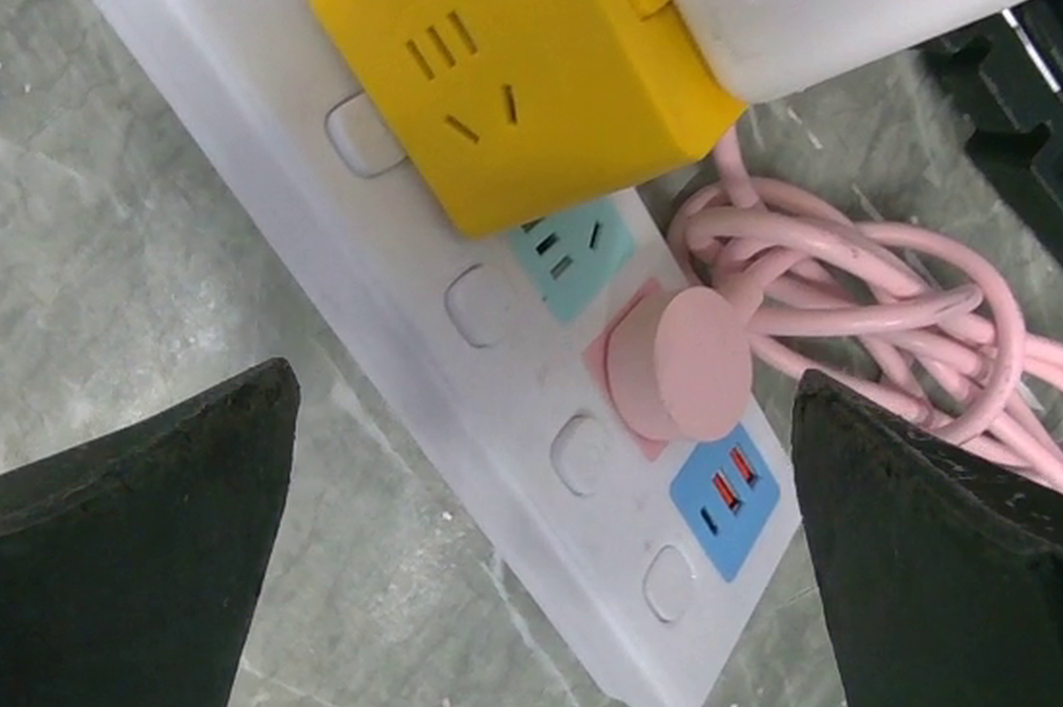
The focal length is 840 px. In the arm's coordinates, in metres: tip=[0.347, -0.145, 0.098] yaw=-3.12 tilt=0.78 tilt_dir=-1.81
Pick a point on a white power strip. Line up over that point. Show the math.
White power strip: at (644, 568)
Spot straight below the gripper: (514, 344)
Gap right in the picture: about 0.031 m
Gap up in the picture: about -0.056 m
Picture right, in the arm's axes = (cos(yaw), sin(yaw)) = (cos(-3.12), sin(-3.12)) = (-1.000, -0.022)
Picture up, in the arm's axes = (-sin(yaw), cos(yaw)) = (0.022, -1.000)
Move = gap right * picture right + gap up * picture up = 0.031 * (-1.000, -0.022) + (-0.056) * (0.022, -1.000) = (-0.032, 0.055) m
Goal = tip + move = (0.347, -0.145) + (-0.032, 0.055) = (0.315, -0.090) m
Length of the move = sqrt((-0.032)^2 + 0.055^2) = 0.064 m
Lined up before moving (within 0.02 m)? 0.064 >= 0.02, so no
